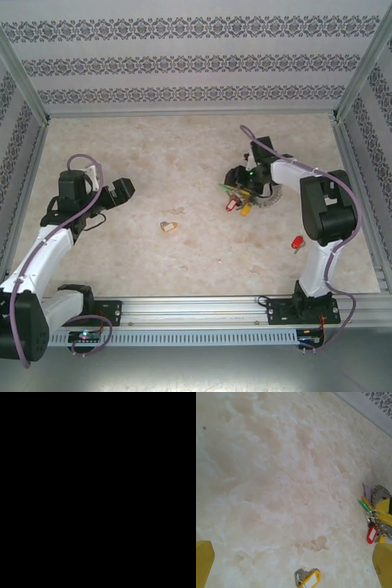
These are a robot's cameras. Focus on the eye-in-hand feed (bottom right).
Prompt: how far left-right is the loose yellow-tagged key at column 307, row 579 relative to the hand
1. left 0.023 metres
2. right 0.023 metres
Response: 2

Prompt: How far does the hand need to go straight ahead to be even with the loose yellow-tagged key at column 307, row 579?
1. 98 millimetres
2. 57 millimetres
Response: 1

